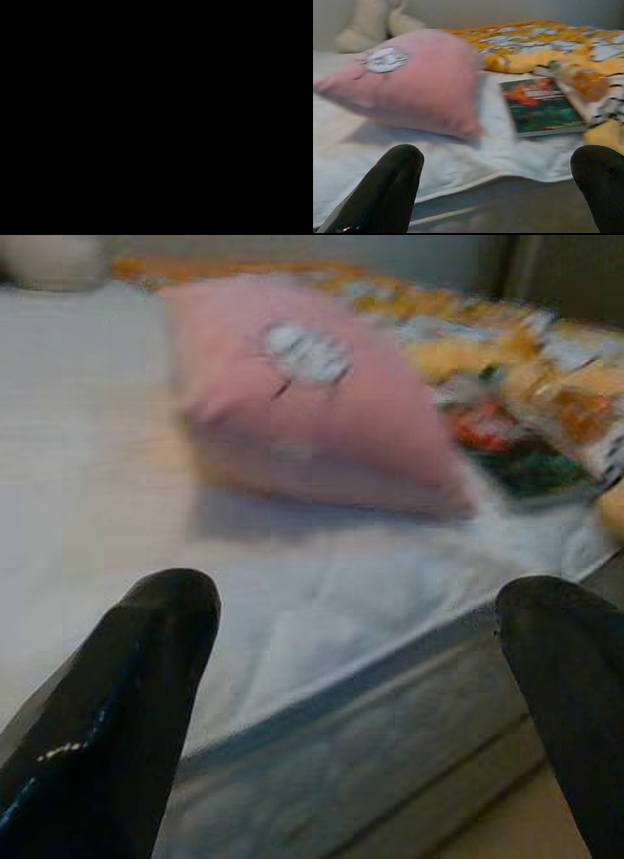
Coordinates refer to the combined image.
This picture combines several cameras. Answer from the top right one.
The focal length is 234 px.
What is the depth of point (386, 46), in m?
0.429
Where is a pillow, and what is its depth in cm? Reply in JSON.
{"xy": [407, 83], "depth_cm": 37.0}
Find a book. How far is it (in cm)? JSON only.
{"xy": [541, 107], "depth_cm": 47.9}
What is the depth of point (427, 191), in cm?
37.3
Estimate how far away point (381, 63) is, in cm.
38.7
